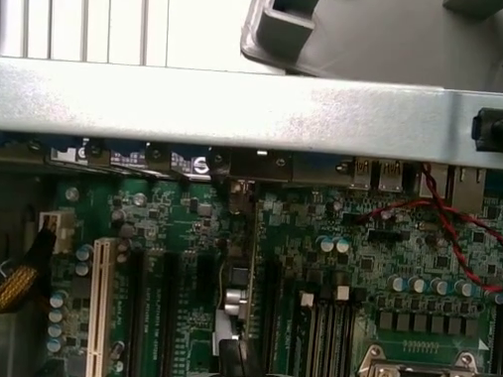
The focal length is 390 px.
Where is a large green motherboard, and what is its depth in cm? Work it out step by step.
Pixel: (370, 304)
Edges: (60, 293), (495, 315)
Span in the image = sqrt((495 - 60)^2 + (315 - 293)^2) = 436 px
Real span ≈ 26.8 cm
Distance from the camera = focal length * real span / span in the image = 390 * 26.8 / 436 = 24.0 cm
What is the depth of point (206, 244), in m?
0.240
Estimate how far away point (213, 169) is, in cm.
13.0
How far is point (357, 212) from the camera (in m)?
0.236
